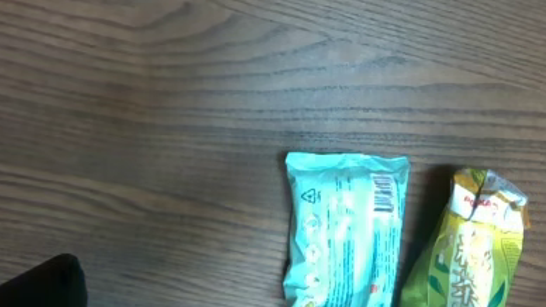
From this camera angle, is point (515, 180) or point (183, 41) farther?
point (515, 180)

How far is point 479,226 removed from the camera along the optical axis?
27.2cm

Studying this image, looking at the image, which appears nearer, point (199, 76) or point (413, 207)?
point (199, 76)

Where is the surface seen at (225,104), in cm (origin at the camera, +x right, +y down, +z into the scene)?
(-3.0, -3.2, 29.9)

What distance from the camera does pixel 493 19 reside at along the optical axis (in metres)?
0.309

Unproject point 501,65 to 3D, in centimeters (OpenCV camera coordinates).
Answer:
(16.6, -6.4, 31.3)

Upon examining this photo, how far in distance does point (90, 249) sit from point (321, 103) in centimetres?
17.3

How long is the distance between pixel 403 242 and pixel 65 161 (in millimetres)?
228

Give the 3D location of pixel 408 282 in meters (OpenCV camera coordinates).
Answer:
(0.093, 0.087, 0.309)

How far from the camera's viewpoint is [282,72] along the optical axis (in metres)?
0.300

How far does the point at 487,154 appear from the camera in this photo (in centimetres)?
31.9

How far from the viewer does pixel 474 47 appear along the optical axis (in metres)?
0.310

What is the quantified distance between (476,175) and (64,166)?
0.263m

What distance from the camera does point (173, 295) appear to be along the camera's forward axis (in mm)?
310

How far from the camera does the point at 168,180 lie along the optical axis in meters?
0.301

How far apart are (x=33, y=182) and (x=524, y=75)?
33.8 centimetres

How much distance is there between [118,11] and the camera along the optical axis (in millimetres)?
287

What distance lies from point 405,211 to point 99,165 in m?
0.205

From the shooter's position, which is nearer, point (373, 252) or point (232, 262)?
point (373, 252)

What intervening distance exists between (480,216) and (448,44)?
0.121m

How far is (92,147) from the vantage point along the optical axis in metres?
0.295
